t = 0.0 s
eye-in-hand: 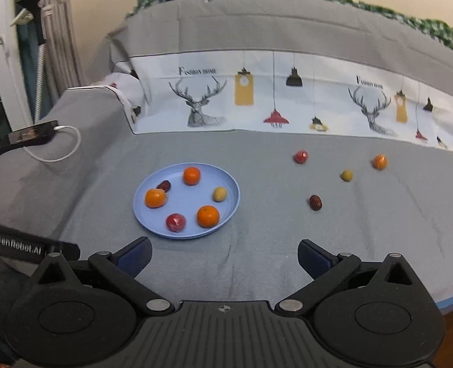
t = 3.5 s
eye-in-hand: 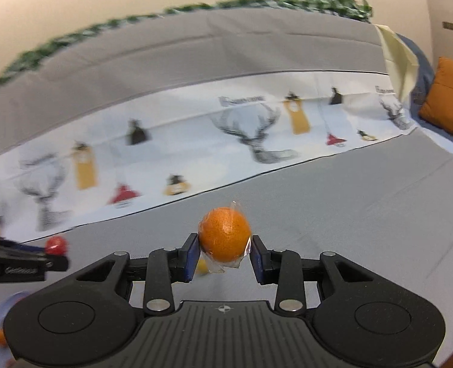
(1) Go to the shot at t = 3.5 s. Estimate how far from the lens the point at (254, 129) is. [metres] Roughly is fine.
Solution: 0.60 m
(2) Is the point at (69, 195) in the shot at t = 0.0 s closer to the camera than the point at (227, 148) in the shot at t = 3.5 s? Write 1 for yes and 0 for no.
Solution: 1
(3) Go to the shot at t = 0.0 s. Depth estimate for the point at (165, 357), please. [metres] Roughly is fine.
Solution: 0.04 m
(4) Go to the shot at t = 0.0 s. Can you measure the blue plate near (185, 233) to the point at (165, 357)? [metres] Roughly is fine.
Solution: 0.34 m
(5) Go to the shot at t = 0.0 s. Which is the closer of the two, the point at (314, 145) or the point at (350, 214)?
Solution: the point at (350, 214)
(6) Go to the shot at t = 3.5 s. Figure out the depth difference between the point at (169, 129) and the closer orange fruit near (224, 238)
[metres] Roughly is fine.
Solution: 0.43 m
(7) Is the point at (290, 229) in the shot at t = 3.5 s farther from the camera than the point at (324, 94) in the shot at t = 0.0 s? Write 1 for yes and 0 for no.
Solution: 0
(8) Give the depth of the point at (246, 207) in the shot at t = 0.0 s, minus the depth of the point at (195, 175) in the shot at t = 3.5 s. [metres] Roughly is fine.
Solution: -0.12 m
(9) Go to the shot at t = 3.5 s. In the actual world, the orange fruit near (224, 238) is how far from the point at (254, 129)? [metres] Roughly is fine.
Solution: 0.51 m
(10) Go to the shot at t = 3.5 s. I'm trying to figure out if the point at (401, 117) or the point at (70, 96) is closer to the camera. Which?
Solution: the point at (70, 96)
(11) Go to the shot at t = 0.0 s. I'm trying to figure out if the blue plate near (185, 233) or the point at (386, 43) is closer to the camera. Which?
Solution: the blue plate near (185, 233)
